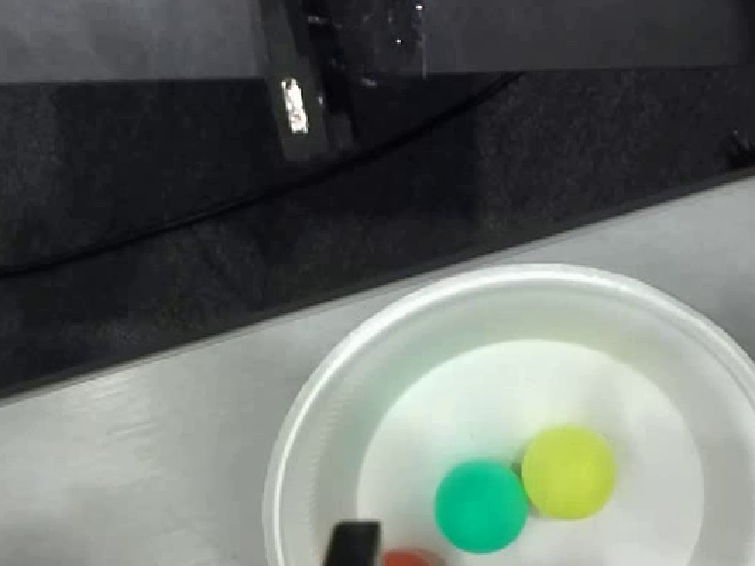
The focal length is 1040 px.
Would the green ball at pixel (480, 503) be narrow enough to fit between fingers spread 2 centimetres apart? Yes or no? No.
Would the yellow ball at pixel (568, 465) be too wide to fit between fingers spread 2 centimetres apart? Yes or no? Yes.
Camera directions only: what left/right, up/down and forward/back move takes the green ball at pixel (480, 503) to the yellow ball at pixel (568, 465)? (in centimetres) Right by 3.6 centimetres, up by 1.6 centimetres, back by 0.5 centimetres.
